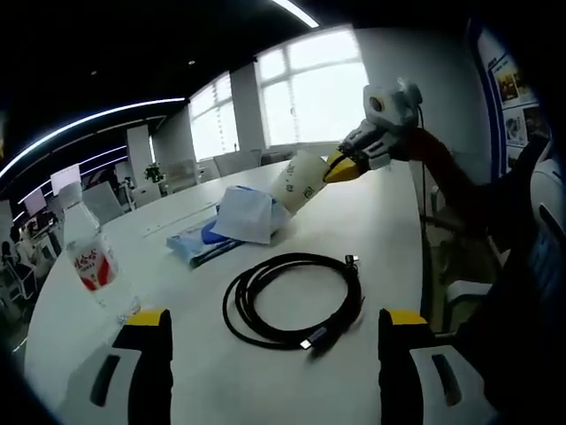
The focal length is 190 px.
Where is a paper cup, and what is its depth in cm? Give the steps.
Pixel: (299, 181)
Edge pixels: (280, 202), (320, 158)
Span in the image = sqrt((320 - 280)^2 + (202 - 158)^2) = 59 px
Real span: about 8.2 cm
Distance = focal length * real span / span in the image = 190 * 8.2 / 59 = 26.4 cm
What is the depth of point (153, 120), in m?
4.416
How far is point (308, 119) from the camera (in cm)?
233.9
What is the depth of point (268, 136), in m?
2.884
